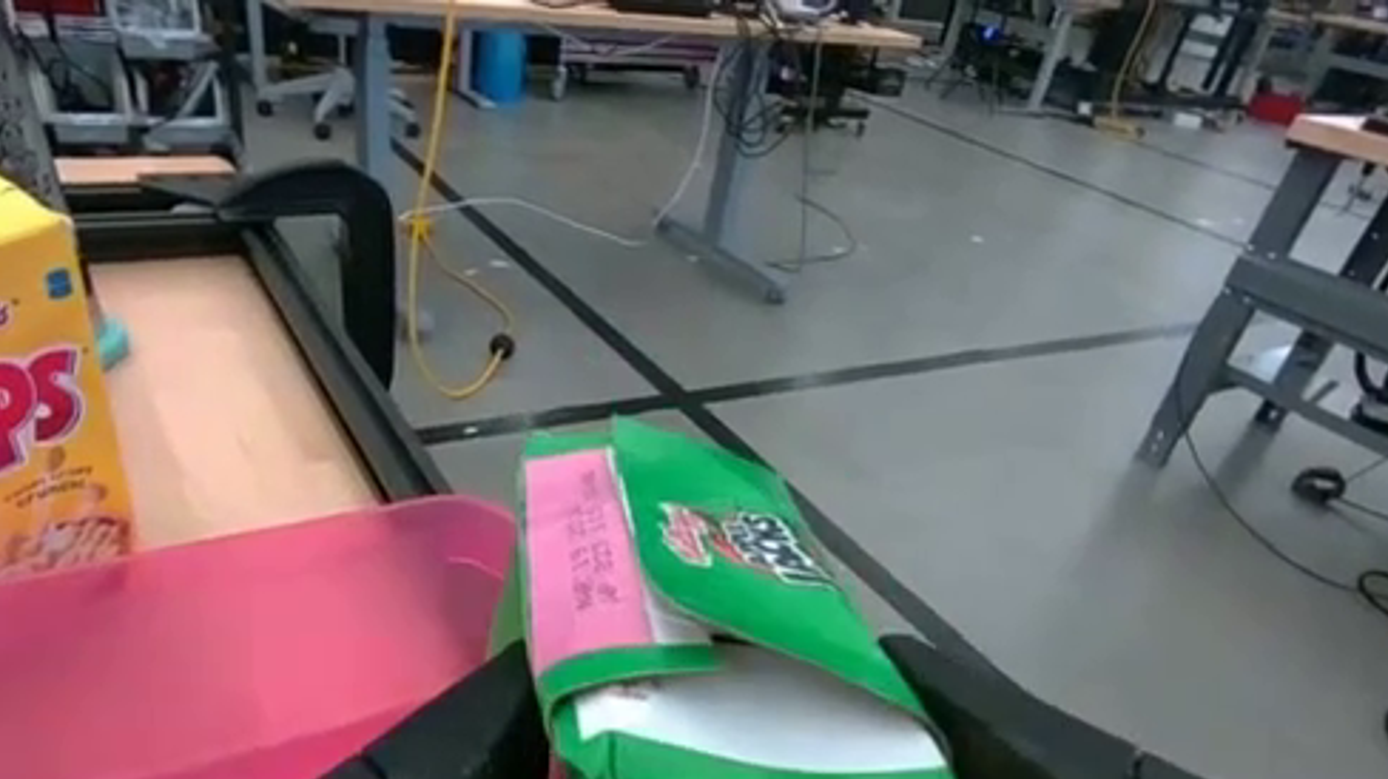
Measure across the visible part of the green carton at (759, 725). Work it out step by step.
Actual size ≈ 3.6 cm
Opposite edges: (545, 721), (934, 729)
Apparent size = sqrt((934 - 545)^2 + (729 - 721)^2) = 389 px
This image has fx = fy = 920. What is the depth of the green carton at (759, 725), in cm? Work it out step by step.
Distance from the camera = focal length * actual size / apparent size = 920 * 3.6 / 389 = 8.5 cm
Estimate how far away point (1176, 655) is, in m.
1.75
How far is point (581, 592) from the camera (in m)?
0.10
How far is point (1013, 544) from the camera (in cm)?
199.3
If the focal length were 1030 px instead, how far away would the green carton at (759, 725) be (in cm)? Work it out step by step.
Distance from the camera = focal length * actual size / apparent size = 1030 * 3.6 / 389 = 9.5 cm
